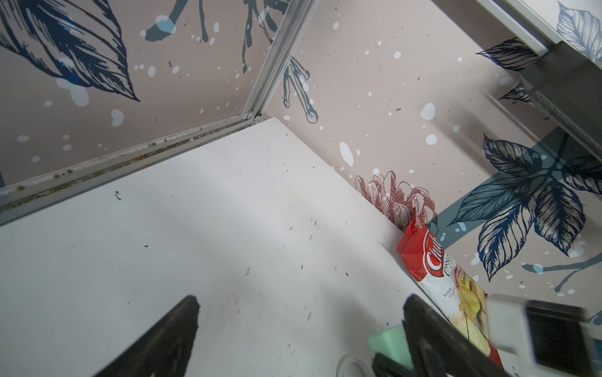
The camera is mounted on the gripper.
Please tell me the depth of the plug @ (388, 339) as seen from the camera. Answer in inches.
8.4 inches
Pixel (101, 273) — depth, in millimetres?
194 millimetres
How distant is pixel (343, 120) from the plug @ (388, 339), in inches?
17.6 inches
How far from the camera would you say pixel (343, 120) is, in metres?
0.544 metres
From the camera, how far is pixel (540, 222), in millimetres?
484 millimetres
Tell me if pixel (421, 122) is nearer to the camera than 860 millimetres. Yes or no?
yes
